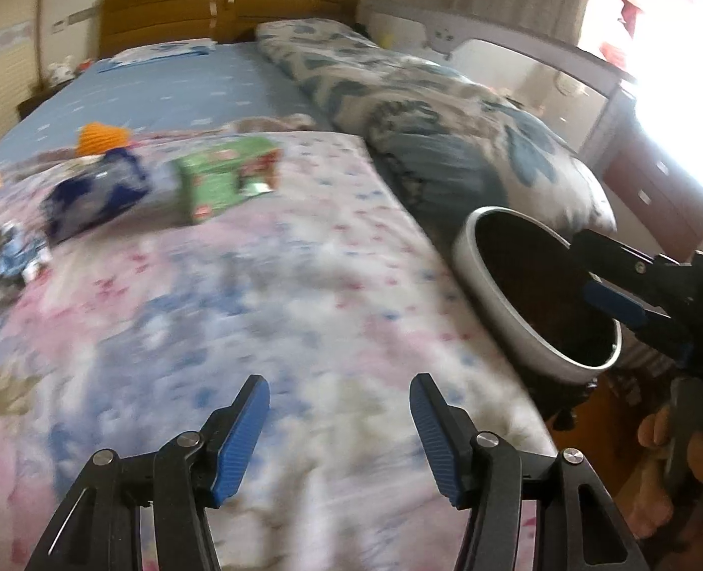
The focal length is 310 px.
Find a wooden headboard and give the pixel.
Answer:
(226, 7)

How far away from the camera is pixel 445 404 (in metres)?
0.089

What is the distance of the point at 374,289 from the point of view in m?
0.209

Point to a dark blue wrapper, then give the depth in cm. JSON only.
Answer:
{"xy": [95, 197], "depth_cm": 17.6}

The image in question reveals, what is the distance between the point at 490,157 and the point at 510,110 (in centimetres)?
32.5

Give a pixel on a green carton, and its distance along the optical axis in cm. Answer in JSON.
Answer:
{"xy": [226, 183], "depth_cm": 21.9}

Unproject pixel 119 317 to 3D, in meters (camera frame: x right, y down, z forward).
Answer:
(-0.142, 0.018, 0.151)

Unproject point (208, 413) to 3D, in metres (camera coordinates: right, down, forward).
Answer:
(-0.070, 0.063, 0.132)

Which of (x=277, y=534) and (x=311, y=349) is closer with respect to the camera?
(x=277, y=534)

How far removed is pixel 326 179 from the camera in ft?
0.971

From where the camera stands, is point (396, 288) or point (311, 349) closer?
point (311, 349)

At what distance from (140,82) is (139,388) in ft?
4.091

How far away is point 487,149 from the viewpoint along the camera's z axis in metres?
0.404

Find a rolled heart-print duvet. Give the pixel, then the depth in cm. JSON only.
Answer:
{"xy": [427, 121], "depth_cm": 41.4}

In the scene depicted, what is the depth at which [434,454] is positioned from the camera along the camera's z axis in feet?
0.265

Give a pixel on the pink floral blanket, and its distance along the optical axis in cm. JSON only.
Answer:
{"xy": [300, 283], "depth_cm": 19.9}

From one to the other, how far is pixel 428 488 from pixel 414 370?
0.069m

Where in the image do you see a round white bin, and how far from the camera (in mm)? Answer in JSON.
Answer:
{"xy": [481, 278], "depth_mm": 219}

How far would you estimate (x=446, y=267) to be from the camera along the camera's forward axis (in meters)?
0.244

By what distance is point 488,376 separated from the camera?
180 millimetres

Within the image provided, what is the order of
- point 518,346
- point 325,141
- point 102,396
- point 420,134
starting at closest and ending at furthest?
point 102,396 → point 518,346 → point 325,141 → point 420,134

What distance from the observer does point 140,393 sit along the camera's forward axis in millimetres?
127

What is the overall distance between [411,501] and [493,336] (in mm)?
135
